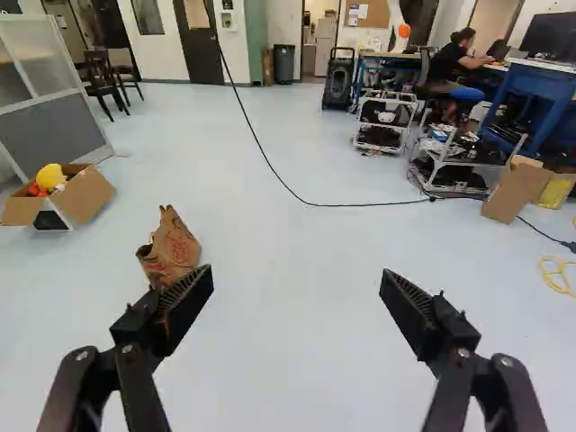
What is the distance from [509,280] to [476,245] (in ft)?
0.921

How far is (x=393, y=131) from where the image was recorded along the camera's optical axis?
2.375 meters

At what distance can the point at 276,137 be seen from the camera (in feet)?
9.780

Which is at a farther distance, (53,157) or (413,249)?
(53,157)

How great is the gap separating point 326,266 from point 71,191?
5.788 feet

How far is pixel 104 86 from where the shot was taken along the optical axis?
11.358 feet

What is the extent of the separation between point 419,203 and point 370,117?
1172mm

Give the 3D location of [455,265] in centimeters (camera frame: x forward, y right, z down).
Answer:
(127.3, 95.0, 25.4)

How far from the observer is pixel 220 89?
18.841 ft

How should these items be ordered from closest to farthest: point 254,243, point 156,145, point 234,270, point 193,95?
point 234,270 → point 254,243 → point 156,145 → point 193,95

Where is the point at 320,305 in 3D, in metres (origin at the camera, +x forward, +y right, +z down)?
(1.089, 0.120, 0.415)

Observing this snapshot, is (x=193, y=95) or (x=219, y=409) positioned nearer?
(x=219, y=409)

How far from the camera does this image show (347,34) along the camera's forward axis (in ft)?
17.681

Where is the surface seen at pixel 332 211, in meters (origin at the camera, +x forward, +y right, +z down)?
(1.693, 0.278, -0.100)

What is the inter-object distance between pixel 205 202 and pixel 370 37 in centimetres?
624.7

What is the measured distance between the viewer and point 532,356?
879 millimetres

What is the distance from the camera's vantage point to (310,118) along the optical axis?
3.690 meters

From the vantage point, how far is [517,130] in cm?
180.0

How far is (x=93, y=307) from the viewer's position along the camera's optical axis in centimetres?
107.1

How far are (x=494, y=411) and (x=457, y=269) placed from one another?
1454mm

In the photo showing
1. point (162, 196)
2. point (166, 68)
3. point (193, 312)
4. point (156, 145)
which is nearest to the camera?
point (193, 312)

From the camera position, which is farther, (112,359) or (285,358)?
(285,358)

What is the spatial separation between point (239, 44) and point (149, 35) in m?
2.713
